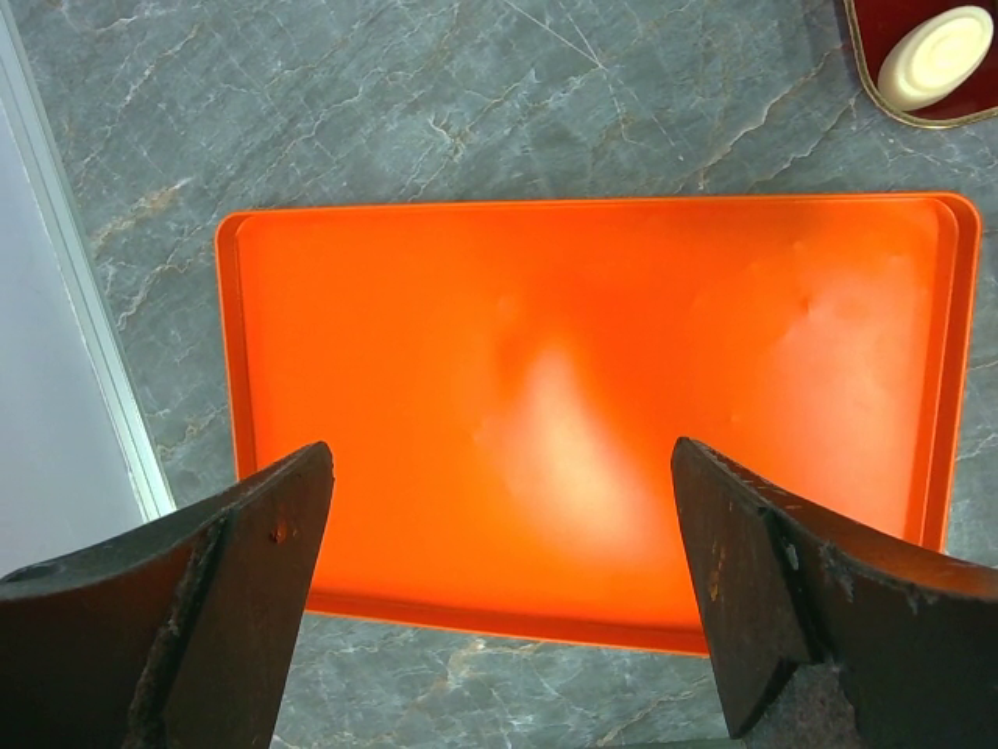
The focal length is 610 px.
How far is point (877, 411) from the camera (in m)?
0.26
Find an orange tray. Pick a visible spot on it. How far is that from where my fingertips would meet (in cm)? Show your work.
Where the fingertips would meet: at (501, 453), depth ≈ 14.9 cm
Orange tray: at (501, 365), depth ≈ 28.4 cm
Ahead = object depth − fingertip depth = 28.4 − 14.9 = 13.5 cm
Right of the fingertips ≈ -0.2 cm
Down from the fingertips ≈ -2.4 cm
Distance = √(ahead² + right² + down²) = √(13.5² + (-0.2)² + (-2.4)²) = 13.7 cm
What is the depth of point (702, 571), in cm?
12.6
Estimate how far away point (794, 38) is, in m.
0.24
